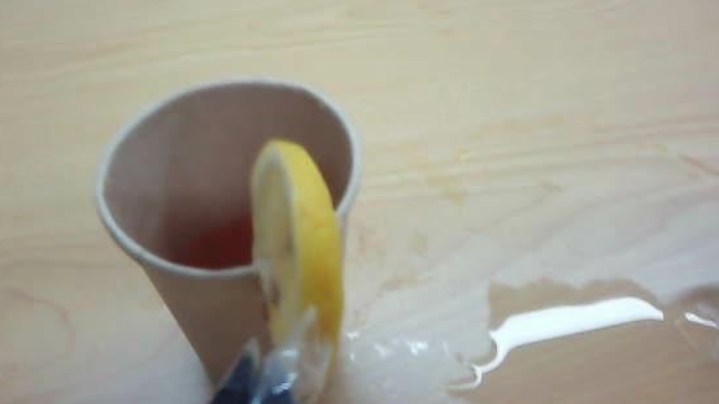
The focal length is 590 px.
Gripper needs to go left or right to reach the paper cup at <188, 276>? Reply in plain English.
Going by the photo, left.
How far from the tips of my gripper is the lemon slice at <297, 237>? Reply in plain English.
I'd put it at 2.7 centimeters.
How far past the fingertips, in the pointing direction, is the paper cup at <188, 276>? Reply in plain English.
The paper cup at <188, 276>: 3.9 centimeters.
